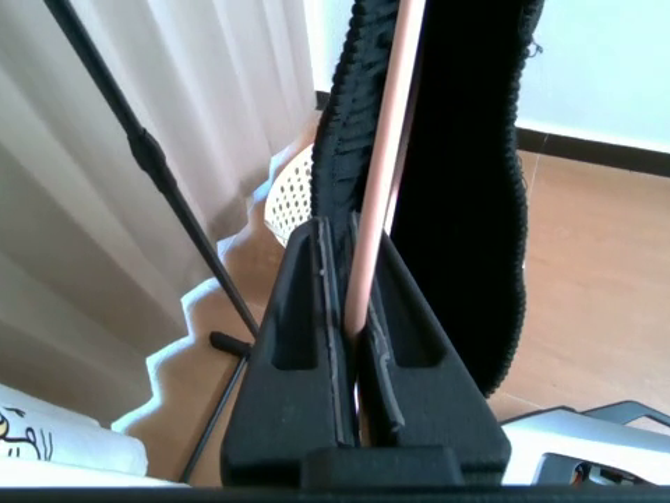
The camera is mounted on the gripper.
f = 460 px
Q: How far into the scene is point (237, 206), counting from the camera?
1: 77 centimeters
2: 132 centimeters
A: 2: 132 centimeters
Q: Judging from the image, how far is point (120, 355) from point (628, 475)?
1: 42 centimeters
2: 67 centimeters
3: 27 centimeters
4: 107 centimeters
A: 4: 107 centimeters
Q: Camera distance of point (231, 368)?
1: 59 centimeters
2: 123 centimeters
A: 2: 123 centimeters
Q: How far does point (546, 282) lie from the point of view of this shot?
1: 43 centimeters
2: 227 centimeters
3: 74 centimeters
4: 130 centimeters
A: 4: 130 centimeters
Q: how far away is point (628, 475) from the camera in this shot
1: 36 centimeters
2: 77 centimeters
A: 2: 77 centimeters
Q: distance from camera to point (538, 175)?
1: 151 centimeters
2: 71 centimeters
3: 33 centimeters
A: 1: 151 centimeters
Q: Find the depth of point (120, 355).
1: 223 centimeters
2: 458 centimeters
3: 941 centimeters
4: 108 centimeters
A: 4: 108 centimeters
